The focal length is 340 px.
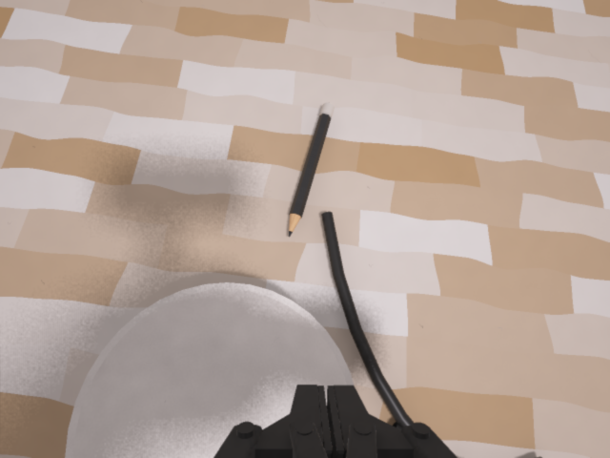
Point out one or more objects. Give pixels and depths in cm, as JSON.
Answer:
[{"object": "bowl", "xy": [200, 373], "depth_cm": 16.6}, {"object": "pencil", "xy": [310, 166], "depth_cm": 20.1}]

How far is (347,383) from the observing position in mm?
146

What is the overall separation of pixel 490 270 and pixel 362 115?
0.121 metres

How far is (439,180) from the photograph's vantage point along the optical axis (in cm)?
21.1

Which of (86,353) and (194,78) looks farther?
(194,78)

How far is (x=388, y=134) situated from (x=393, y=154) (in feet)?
0.048

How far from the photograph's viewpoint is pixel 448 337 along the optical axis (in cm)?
18.2

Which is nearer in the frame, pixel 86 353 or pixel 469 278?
pixel 86 353

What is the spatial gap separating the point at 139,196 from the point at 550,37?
305 millimetres

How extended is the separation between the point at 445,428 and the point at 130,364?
152 mm

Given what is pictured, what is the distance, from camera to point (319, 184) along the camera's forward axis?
20.5 centimetres

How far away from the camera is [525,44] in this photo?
0.250m

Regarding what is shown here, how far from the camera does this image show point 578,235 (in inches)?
8.04

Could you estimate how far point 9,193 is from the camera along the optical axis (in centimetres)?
19.3

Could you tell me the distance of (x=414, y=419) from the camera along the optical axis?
0.552 ft

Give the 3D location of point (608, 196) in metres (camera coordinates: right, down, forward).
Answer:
(0.188, -0.020, 0.214)

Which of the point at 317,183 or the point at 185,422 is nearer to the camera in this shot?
the point at 185,422

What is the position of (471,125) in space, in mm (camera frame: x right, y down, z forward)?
(108, -67, 225)
